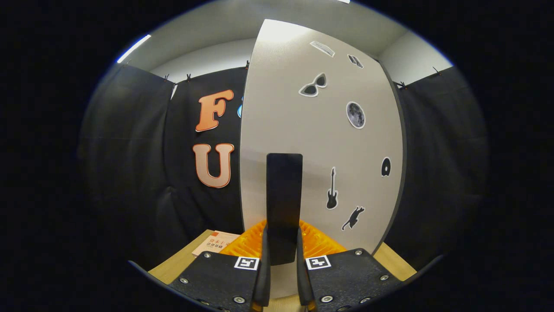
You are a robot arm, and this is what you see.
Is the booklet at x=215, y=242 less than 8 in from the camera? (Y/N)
N

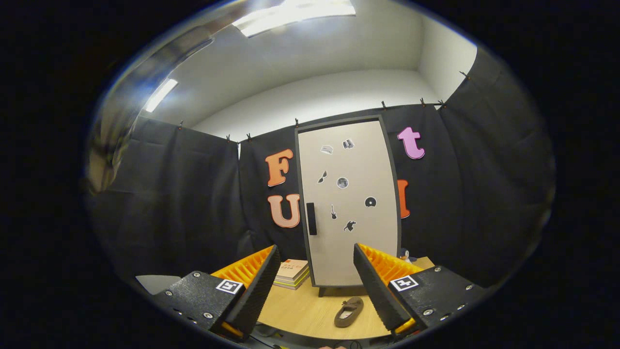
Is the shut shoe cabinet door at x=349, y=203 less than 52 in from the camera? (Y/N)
Y

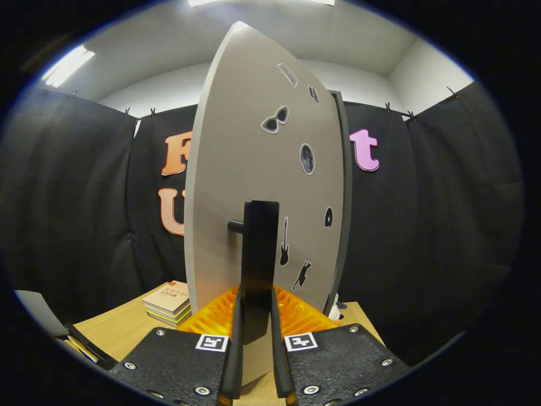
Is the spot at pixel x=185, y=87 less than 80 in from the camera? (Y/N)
Y

